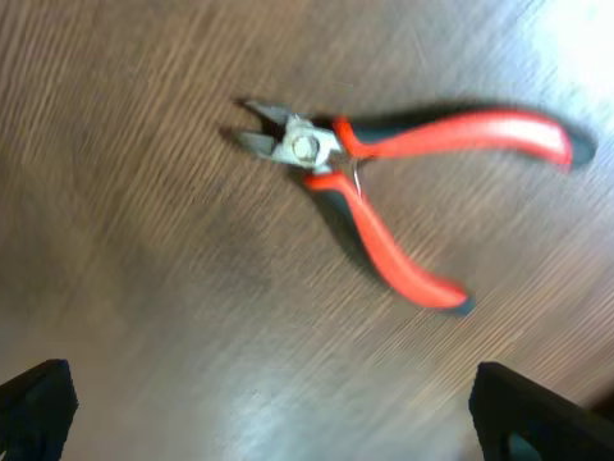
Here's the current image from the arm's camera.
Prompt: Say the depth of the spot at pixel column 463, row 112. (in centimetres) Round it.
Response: The depth is 14 centimetres.

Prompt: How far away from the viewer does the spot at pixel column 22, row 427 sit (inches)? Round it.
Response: Estimated at 3 inches.

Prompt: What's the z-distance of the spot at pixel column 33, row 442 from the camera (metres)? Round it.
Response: Looks like 0.08 metres.

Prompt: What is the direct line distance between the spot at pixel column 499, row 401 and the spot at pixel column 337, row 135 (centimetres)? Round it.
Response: It comes to 8 centimetres.

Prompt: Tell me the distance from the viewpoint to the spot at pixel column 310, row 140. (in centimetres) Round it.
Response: I'd estimate 13 centimetres.

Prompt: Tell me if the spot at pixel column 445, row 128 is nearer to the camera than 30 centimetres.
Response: Yes.

